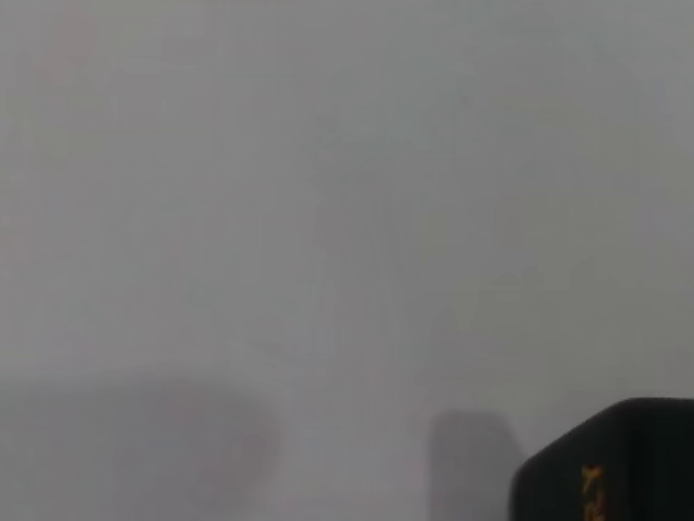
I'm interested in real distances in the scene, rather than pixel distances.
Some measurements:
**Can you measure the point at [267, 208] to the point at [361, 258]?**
3.6 centimetres

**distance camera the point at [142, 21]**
40.2 centimetres

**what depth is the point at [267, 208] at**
37.8 centimetres

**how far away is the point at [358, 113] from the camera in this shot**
39.0 centimetres

